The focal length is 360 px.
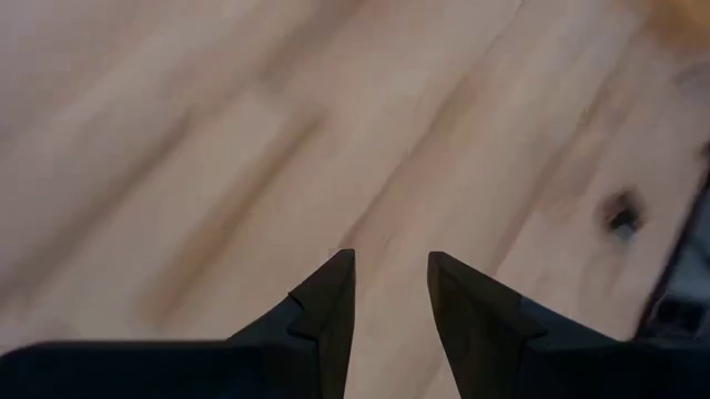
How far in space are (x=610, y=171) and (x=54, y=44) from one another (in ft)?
1.70

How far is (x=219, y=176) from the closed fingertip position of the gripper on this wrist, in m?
0.19

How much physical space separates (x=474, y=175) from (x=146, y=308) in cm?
28.6

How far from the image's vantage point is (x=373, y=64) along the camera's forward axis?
1.013 feet

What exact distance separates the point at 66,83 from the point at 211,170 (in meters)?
0.10

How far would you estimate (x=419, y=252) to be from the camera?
1.024 feet

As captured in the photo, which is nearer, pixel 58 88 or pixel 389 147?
pixel 58 88

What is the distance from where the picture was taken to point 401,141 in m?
0.31

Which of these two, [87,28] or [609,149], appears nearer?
[87,28]

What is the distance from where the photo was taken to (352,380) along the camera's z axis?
283mm

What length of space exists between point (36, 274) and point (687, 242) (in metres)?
0.65

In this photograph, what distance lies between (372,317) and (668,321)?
1.086 ft

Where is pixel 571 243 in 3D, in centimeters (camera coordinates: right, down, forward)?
(22.6, 4.2, 37.5)

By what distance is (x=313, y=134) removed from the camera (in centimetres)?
28.6

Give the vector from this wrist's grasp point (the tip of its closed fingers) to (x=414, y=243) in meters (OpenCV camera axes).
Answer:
(0.039, 0.015, 0.201)

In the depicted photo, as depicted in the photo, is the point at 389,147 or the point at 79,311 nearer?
the point at 79,311

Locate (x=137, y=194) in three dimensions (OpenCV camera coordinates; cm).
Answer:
(-14.9, -0.6, 24.0)

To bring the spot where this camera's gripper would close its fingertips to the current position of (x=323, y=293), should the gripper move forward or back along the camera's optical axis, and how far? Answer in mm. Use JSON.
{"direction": "back", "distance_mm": 34}

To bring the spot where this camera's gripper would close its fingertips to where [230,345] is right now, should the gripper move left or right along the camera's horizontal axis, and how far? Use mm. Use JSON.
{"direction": "left", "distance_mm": 22}

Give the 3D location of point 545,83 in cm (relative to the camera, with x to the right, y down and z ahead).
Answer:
(19.9, -12.7, 37.7)

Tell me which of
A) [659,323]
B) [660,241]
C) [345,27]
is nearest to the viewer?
[345,27]

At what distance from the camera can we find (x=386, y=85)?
312 mm

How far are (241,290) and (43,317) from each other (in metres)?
0.12

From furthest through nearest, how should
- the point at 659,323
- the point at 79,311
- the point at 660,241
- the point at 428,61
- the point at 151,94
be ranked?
the point at 660,241 > the point at 659,323 > the point at 428,61 > the point at 151,94 > the point at 79,311

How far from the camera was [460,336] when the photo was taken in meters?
0.08

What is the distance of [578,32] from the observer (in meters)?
0.40

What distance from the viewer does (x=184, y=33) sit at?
0.844 ft
